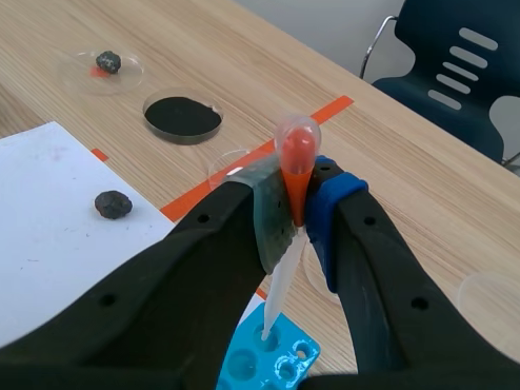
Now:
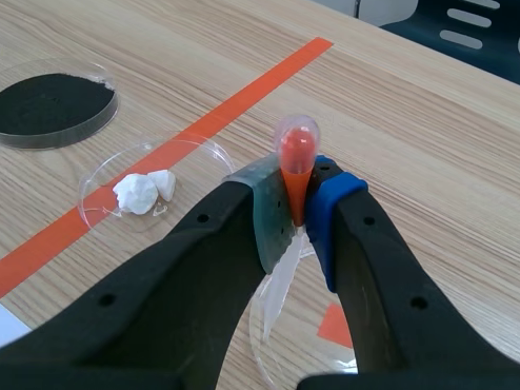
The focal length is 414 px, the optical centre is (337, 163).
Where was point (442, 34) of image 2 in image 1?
[430, 93]
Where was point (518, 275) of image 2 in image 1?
[449, 257]
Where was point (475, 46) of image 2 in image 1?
[455, 107]
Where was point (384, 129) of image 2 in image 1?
[382, 163]
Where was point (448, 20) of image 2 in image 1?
[436, 83]
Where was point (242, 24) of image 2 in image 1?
[295, 79]
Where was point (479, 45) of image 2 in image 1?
[459, 107]
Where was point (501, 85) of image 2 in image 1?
[460, 146]
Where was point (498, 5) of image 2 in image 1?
[477, 78]
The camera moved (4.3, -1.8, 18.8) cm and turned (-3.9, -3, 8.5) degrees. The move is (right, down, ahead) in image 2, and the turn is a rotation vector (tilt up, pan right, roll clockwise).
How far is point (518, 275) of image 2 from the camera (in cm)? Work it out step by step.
Match in image 1: (449, 257)
Lens distortion: small
Without the rotation = (449, 257) rotated by (3.9, 3, -8.5) degrees = (482, 210)
Shift in y = 210 − 275 = -65 px
Pixels from centre = 210 − 163 = 47 px
Depth = (focal length × move down − pixels from centre × move ahead) / shift = (414 × (-1.8) − 47 × 18.8) / (-65) = (-745.2 − 883.6) / (-65) = -1628.8 / (-65) = 25.1 cm
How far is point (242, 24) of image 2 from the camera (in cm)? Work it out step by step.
Match in image 1: (295, 79)
Lens distortion: small
Without the rotation = (295, 79) rotated by (3.9, 3, -8.5) degrees = (302, 55)
Shift in x = 302 − 242 = 60 px
Pixels from centre = 302 − 337 = -35 px
Depth = (focal length × move right − pixels from centre × move ahead) / shift = (414 × 4.3 − (-35) × 18.8) / 60 = (1780.2 − (-658)) / 60 = 2438.2 / 60 = 40.6 cm
